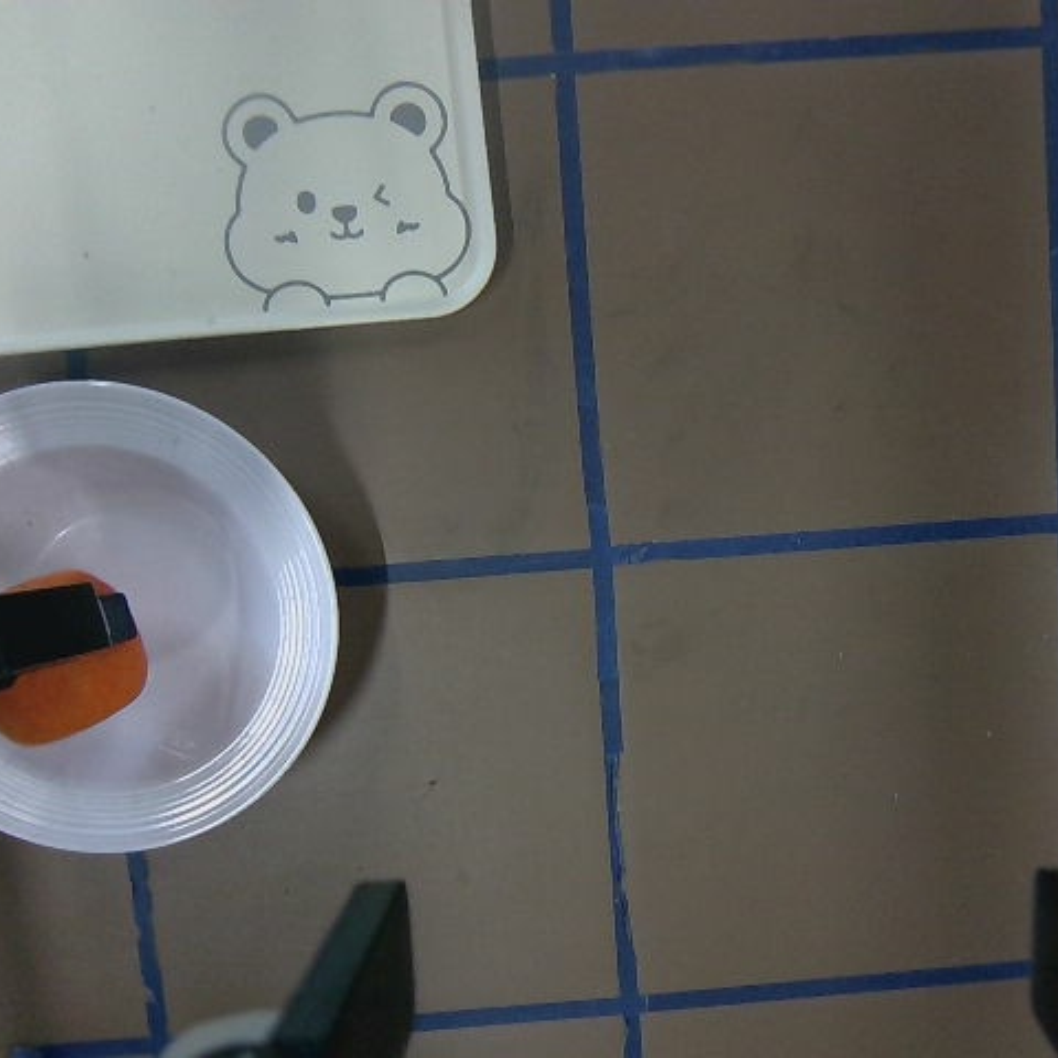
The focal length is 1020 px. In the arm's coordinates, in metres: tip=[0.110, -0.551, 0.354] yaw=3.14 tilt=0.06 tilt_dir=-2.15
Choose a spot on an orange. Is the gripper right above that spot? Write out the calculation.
Orange: pixel (54, 704)
Where the gripper would land: (643, 613)
Gap right in the image ≈ -0.244 m
Gap up in the image ≈ -0.019 m
Image right, in the arm's axes = (cos(yaw), sin(yaw)) = (cos(3.14), sin(3.14)) = (-1.000, 0.002)
Image up, in the arm's axes = (-sin(yaw), cos(yaw)) = (-0.002, -1.000)
Move = gap right * image right + gap up * image up = -0.244 * (-1.000, 0.002) + (-0.019) * (-0.002, -1.000) = (0.244, 0.019) m
New position = tip + move = (0.110, -0.551) + (0.244, 0.019) = (0.354, -0.532) m
Distance to move = sqrt(0.244^2 + 0.019^2) = 0.245 m
Lined up (within 0.02 m)? 0.245 >= 0.02, so no
